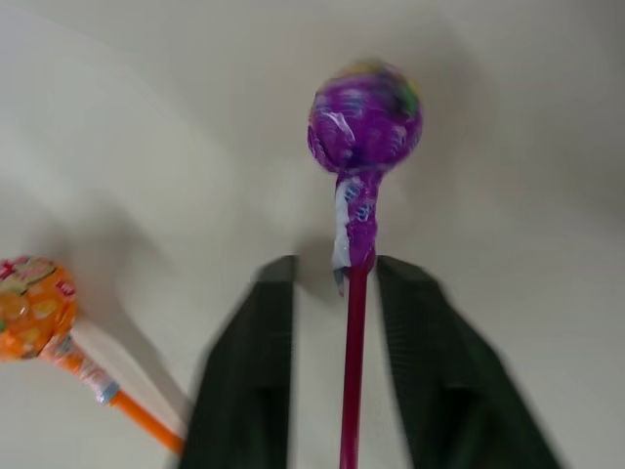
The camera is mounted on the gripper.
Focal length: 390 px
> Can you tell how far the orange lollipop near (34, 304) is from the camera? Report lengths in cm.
Roughly 10.9 cm.
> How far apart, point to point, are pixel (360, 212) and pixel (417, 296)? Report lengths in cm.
Roughly 2.3 cm.
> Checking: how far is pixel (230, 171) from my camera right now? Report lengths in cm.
Roughly 10.6 cm.
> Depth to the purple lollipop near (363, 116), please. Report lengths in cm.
Roughly 7.7 cm.
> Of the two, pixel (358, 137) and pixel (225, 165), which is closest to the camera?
Pixel (358, 137).
